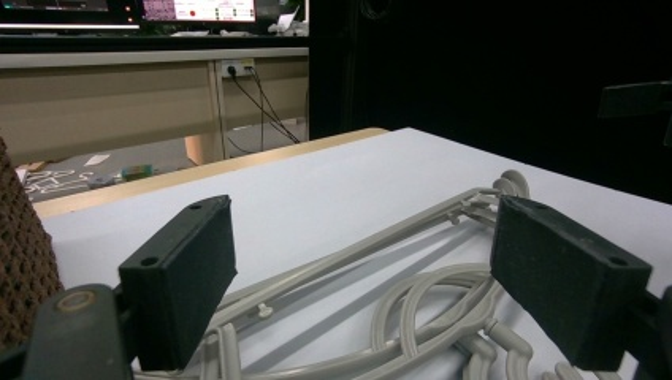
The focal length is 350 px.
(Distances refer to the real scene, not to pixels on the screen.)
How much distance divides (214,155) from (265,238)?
1647 mm

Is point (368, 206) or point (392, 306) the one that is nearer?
point (392, 306)

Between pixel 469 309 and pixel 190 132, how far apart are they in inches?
67.59

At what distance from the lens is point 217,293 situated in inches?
3.51

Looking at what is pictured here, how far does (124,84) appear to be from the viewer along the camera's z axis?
57.36 inches

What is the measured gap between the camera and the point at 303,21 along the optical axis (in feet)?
7.058

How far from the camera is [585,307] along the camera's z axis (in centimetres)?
7.0

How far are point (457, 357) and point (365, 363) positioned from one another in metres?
0.067

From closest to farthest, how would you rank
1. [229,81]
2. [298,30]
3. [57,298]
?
[57,298] < [229,81] < [298,30]

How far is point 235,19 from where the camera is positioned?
198.2cm

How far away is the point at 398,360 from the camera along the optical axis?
0.225 m

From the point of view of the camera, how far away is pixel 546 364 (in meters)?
0.239

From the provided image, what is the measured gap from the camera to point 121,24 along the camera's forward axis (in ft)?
5.547

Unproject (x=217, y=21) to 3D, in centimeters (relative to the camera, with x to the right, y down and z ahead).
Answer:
(-66.9, -95.4, 193.0)

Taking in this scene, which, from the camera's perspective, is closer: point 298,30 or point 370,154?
point 370,154

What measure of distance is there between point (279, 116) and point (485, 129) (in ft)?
3.939

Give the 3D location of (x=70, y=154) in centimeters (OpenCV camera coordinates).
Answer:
(-112.5, -15.1, 144.3)
